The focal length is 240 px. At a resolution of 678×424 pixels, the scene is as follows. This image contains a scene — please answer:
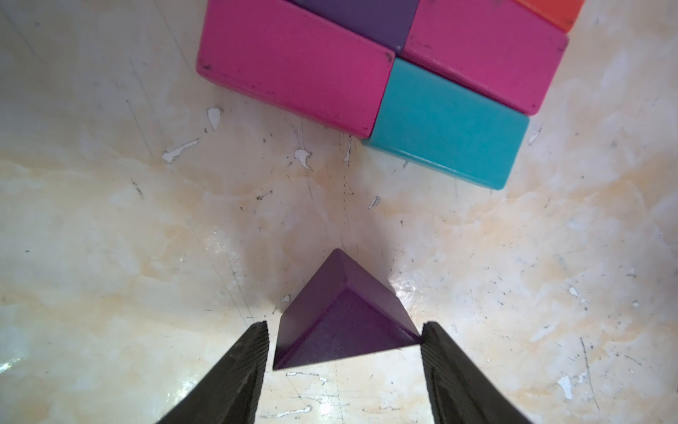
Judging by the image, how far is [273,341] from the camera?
0.115 meters

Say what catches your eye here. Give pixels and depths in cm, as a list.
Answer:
- teal block (447, 136): 9.0 cm
- purple triangle (341, 318): 8.5 cm

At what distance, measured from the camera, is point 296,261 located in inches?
4.26

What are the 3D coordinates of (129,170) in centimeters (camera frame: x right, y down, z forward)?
(-8.1, -1.2, 9.1)

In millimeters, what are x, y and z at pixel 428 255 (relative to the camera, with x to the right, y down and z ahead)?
(43, 24, 117)

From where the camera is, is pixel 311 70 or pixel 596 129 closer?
pixel 311 70

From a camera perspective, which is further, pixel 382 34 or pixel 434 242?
pixel 434 242

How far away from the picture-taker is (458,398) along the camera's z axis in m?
0.067

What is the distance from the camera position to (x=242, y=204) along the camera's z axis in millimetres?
99

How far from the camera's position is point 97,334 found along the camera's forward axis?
0.103m

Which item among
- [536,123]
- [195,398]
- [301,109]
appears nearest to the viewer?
[195,398]

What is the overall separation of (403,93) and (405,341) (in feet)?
0.282

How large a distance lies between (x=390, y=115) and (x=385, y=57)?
0.058ft

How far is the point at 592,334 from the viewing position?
0.146 meters

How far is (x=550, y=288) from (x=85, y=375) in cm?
23.5

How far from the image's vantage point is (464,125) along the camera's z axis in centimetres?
9.0

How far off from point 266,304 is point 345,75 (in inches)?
3.83

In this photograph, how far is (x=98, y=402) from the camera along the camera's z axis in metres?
0.110
